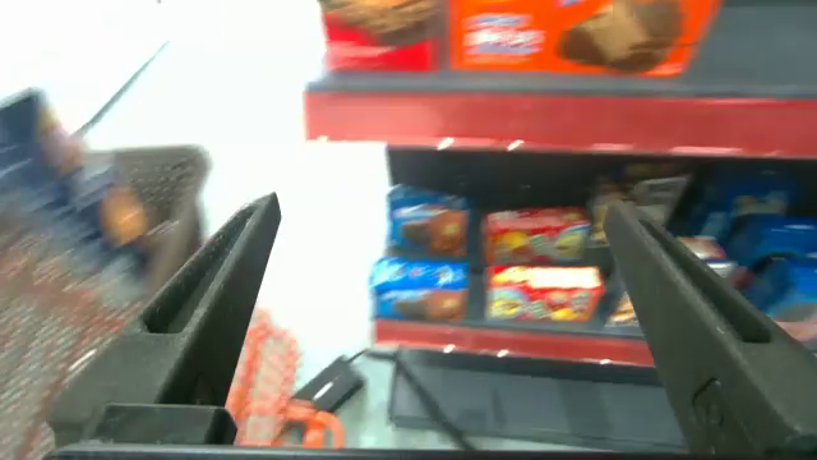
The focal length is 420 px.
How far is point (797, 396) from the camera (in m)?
0.07
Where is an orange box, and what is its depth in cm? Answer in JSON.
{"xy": [628, 37], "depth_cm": 24.7}
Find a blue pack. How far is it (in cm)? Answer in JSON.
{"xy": [418, 286], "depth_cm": 52.8}
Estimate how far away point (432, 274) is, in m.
0.52
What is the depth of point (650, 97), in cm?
27.0
